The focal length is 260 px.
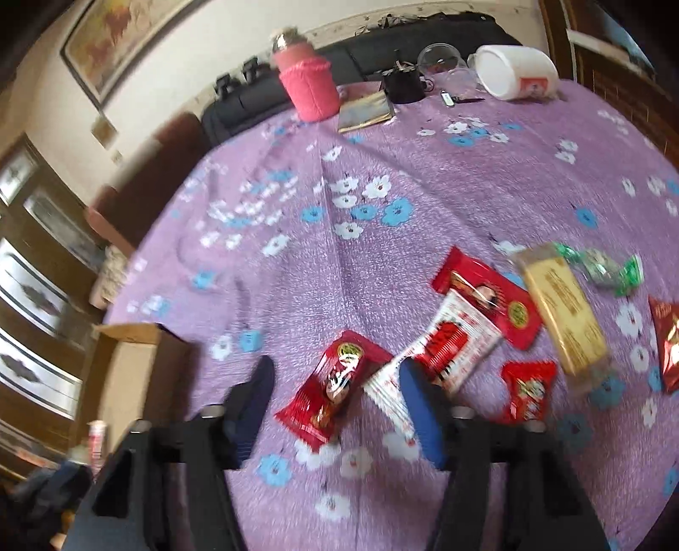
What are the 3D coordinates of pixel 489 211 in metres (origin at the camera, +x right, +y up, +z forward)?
(0.110, 0.058, 0.158)

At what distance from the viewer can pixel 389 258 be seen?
172 millimetres

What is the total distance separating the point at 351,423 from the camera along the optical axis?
12.7cm

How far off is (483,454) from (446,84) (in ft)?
1.445

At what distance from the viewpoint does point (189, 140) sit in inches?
50.18

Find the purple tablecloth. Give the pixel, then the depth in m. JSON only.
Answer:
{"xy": [382, 177], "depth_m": 0.205}

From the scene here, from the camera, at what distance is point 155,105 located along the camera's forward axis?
118.2cm

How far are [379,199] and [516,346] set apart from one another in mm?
150

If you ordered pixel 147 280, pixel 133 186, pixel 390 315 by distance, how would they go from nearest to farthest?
pixel 390 315 < pixel 147 280 < pixel 133 186

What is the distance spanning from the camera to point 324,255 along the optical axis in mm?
192

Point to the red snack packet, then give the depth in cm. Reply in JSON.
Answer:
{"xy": [335, 382], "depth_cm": 12.7}

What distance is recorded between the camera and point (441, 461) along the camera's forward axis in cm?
6.2

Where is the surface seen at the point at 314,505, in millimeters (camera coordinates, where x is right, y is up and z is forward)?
(-12, -117, 107)

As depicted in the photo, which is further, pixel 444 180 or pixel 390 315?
pixel 444 180

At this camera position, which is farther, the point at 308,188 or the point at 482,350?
the point at 308,188

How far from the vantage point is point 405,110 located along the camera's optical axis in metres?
0.290

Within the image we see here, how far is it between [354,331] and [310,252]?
7.7 centimetres

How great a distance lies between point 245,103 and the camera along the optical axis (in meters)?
1.076

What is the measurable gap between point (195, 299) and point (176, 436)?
195 mm
